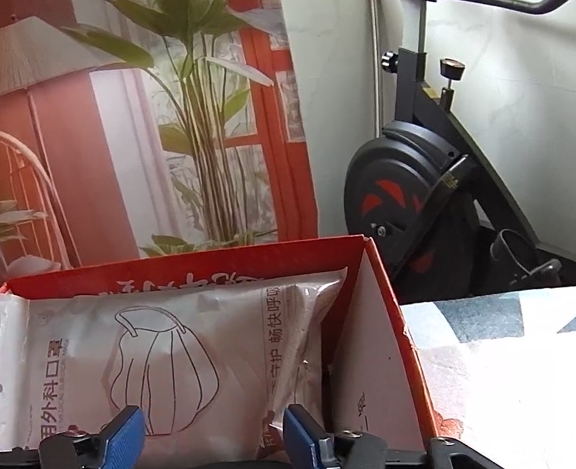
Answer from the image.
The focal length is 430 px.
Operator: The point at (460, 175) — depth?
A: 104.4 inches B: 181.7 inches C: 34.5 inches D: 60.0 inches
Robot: C
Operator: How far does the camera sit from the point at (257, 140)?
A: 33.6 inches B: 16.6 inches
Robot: A
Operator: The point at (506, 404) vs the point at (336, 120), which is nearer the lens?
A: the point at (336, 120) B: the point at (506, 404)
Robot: B
